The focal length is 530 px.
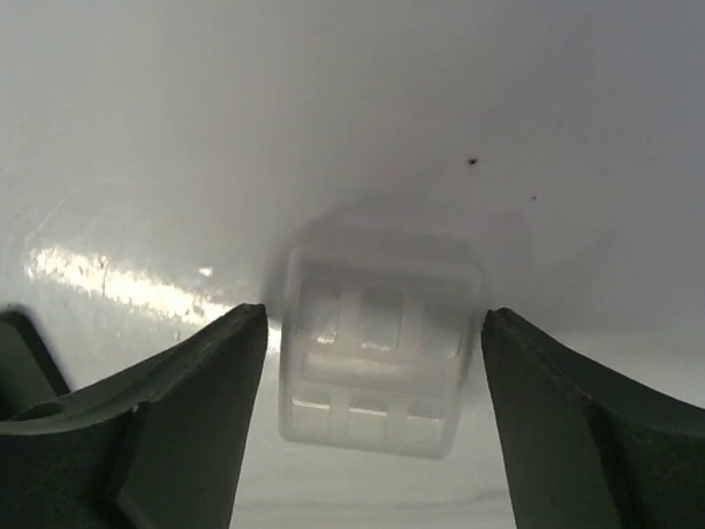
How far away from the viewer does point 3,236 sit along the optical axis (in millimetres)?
159

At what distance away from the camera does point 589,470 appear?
0.246ft

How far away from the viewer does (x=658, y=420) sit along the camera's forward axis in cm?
6.9

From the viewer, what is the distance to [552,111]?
0.424ft

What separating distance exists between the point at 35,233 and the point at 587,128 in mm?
156

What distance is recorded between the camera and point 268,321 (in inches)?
6.16

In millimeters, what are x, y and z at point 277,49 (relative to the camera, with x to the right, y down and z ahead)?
(-19, -54, 132)

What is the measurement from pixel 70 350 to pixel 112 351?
1.4cm

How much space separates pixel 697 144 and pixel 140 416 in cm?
13.8

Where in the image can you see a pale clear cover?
[374, 346]

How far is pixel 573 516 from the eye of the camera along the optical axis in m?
0.081

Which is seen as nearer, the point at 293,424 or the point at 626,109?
the point at 626,109

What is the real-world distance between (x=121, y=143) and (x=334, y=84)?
60mm

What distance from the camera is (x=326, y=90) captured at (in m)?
0.134

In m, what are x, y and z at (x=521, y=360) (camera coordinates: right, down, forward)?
(0.036, 0.020, 0.111)

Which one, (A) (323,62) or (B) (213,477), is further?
(A) (323,62)

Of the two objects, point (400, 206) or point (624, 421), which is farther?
point (400, 206)

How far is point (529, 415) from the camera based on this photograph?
0.345 feet
